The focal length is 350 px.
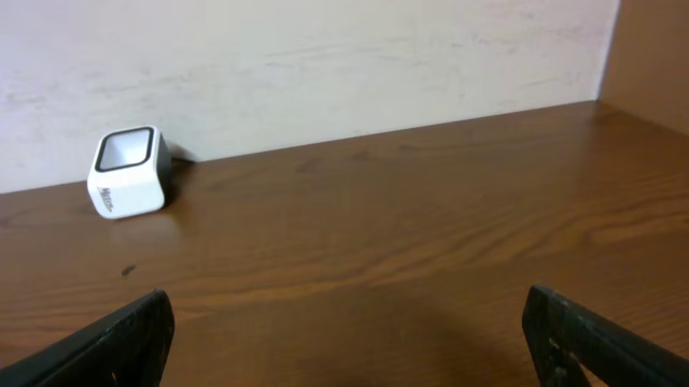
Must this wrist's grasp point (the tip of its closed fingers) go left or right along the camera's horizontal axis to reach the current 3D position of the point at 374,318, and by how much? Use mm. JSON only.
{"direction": "right", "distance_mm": 27}

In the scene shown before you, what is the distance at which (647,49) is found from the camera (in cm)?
52.5

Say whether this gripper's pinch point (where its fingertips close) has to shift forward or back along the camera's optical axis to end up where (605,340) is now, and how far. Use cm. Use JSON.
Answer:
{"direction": "back", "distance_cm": 2.9}

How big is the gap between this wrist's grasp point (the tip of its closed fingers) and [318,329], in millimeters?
206

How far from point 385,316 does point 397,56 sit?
0.415 meters

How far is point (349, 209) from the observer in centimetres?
42.8

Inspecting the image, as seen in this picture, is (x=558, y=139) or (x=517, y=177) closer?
(x=517, y=177)

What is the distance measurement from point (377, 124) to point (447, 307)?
0.381 meters

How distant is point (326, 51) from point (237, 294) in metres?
0.380

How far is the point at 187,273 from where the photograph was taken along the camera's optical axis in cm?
36.2

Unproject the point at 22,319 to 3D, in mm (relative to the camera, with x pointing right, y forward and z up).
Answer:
(-306, 332, -123)

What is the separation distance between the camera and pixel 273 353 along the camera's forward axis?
0.888 ft

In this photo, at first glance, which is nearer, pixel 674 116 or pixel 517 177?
pixel 517 177

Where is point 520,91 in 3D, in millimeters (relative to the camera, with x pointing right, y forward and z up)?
(311, 603, 174)

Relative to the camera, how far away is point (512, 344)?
253mm

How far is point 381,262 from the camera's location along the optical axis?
1.123 feet

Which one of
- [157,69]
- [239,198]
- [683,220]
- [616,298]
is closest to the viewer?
[616,298]

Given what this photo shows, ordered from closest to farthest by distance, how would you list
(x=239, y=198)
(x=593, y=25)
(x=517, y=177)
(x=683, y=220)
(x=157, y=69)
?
(x=683, y=220), (x=517, y=177), (x=239, y=198), (x=157, y=69), (x=593, y=25)

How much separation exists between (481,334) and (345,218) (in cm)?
19.6

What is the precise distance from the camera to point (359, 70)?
55.3 cm

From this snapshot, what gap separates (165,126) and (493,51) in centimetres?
54.6

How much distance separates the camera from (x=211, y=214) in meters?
0.452

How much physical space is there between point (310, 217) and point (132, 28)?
0.373 meters

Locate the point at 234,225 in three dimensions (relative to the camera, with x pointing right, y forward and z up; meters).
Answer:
(-0.131, 0.427, -0.041)

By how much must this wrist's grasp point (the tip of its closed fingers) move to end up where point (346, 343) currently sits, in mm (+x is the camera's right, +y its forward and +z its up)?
(4, 176, -83)

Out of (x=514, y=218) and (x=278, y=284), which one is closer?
(x=278, y=284)

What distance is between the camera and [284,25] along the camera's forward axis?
508 mm
